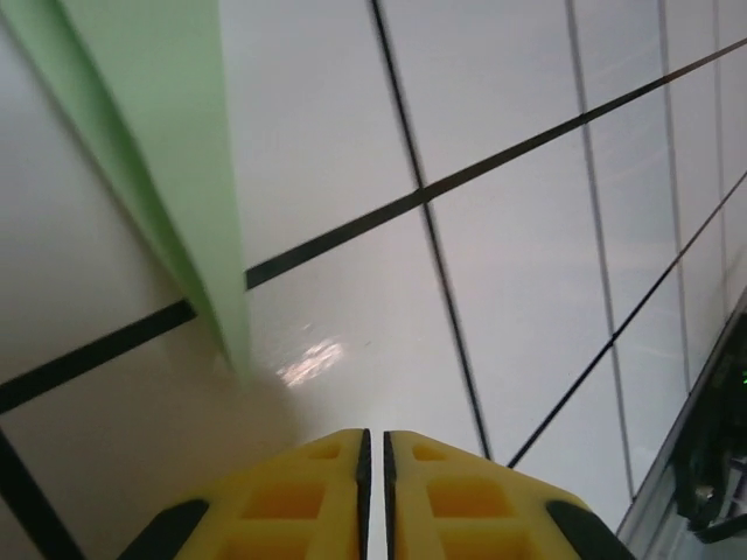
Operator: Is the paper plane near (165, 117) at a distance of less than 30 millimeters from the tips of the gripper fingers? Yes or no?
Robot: no
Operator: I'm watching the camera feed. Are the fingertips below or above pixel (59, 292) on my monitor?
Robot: below
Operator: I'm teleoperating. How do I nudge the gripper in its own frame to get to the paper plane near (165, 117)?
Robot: left by 37 millimeters, up by 63 millimeters, forward by 15 millimeters
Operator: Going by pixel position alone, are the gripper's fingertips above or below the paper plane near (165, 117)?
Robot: below
